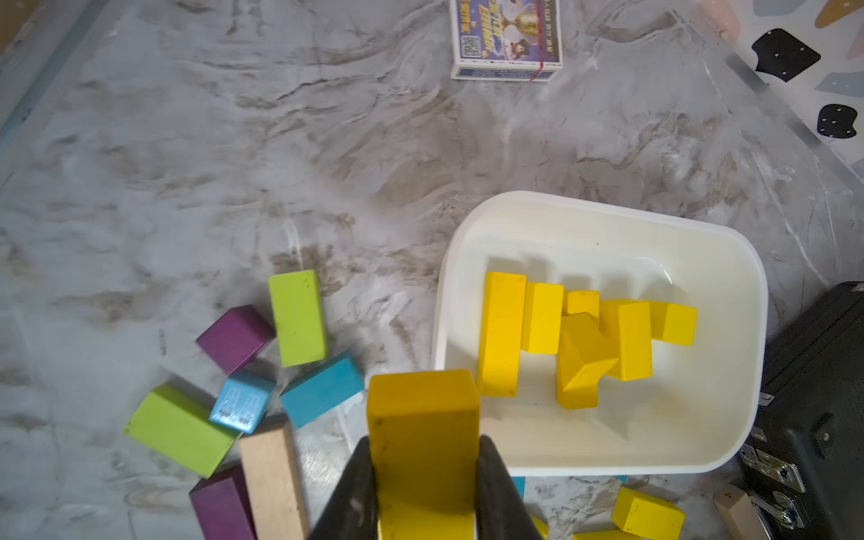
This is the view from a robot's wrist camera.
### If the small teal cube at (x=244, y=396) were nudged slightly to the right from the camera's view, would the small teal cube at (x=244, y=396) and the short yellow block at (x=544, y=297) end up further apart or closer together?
closer together

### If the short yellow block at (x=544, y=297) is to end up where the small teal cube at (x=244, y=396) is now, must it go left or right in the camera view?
left

